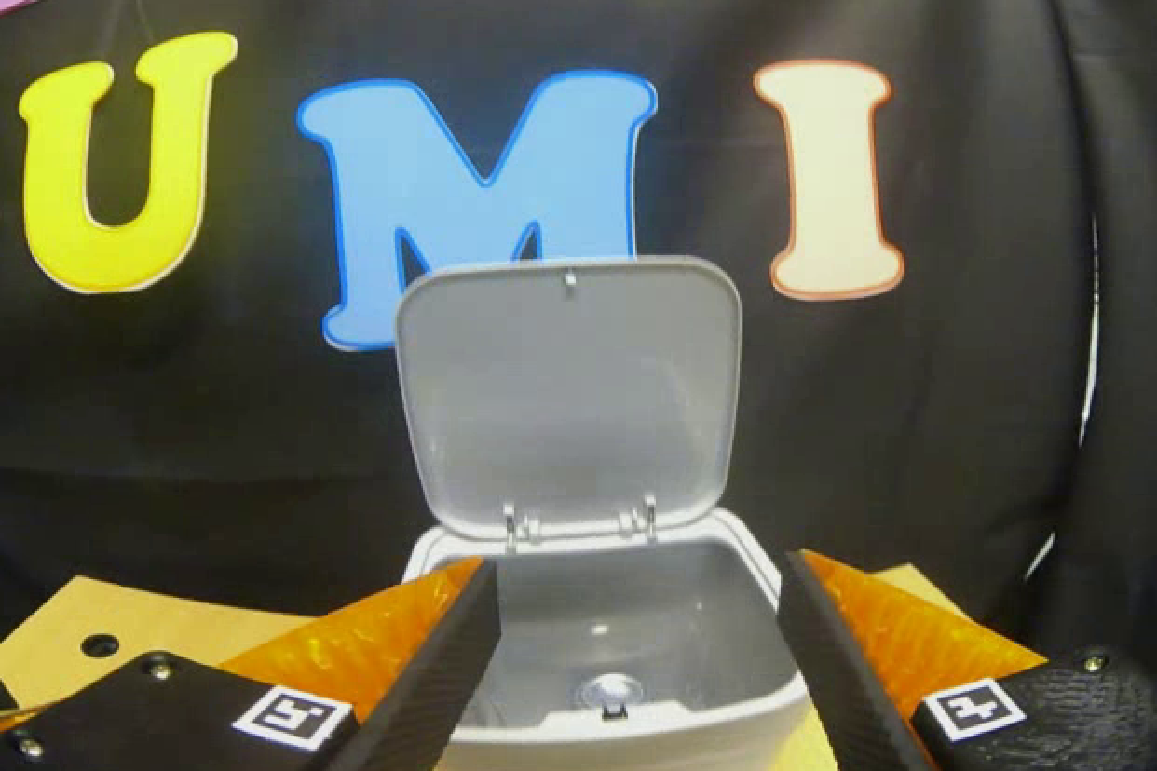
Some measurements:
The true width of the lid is 7.7 inches.
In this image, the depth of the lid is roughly 12.8 inches.
